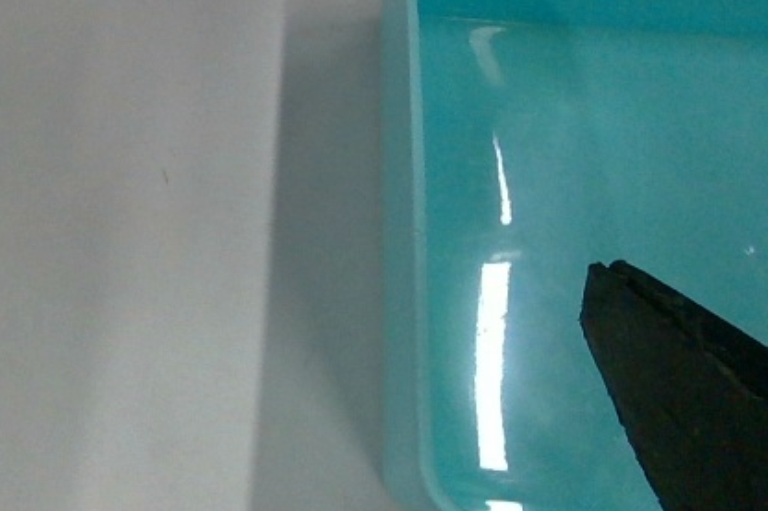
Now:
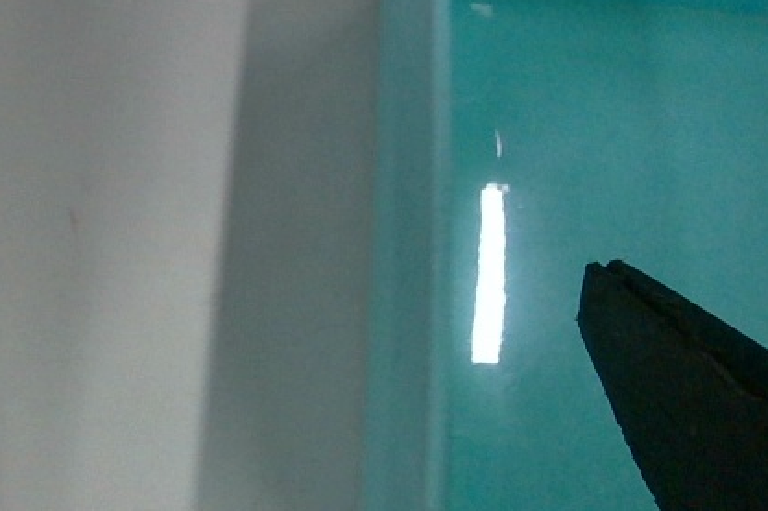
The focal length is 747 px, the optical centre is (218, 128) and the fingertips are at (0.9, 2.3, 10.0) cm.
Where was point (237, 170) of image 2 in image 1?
[282, 141]
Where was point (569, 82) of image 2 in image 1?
[517, 81]
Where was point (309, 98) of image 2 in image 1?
[331, 93]
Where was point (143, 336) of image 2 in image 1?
[220, 251]
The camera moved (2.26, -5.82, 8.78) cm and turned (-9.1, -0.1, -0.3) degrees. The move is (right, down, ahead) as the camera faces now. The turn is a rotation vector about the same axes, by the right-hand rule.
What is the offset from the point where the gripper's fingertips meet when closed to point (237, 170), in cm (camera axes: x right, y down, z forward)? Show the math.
Match in image 1: (282, 141)
Lens distortion: small
Without the rotation = (282, 141) rotated by (9.1, 0.1, 0.3) degrees = (284, 22)
Disparity in y = 22 - 170 = -148 px
Pixels from centre = 22 - 128 = -106 px
Depth = (focal length * move down - pixels from centre * move ahead) / disparity = (747 * (-5.82) - (-106) * 8.78) / (-148) = (-4347.54 - (-930.68)) / (-148) = -3416.86 / (-148) = 23.1 cm
Right of the camera = (x - centre x) * depth / focal length = (237 - 218) * 23.1 / 747 = 0.6 cm
Down from the camera = (y - centre y) * depth / focal length = (170 - 128) * 23.1 / 747 = 1.3 cm
From the fingertips = (right, down, depth) - fingertips = (0.6, 1.3, 23.1) - (0.9, 2.3, 10.0) = (-0.3, -1.0, 13.1) cm
If I closed now, would that point be between the fingertips? no
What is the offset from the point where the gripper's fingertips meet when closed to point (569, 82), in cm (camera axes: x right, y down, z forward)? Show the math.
Match in image 1: (517, 81)
Lens distortion: small
Without the rotation = (517, 81) rotated by (9.1, 0.1, 0.3) degrees = (526, -39)
Disparity in y = -39 - 82 = -121 px
Pixels from centre = -39 - 128 = -167 px
Depth = (focal length * move down - pixels from centre * move ahead) / disparity = (747 * (-5.82) - (-167) * 8.78) / (-121) = (-4347.54 - (-1466.26)) / (-121) = -2881.28 / (-121) = 23.8 cm
Right of the camera = (x - centre x) * depth / focal length = (569 - 218) * 23.8 / 747 = 11.2 cm
Down from the camera = (y - centre y) * depth / focal length = (82 - 128) * 23.8 / 747 = -1.5 cm
From the fingertips = (right, down, depth) - fingertips = (11.2, -1.5, 23.8) - (0.9, 2.3, 10.0) = (10.3, -3.8, 13.8) cm
If I closed now, would that point be between the fingertips? no
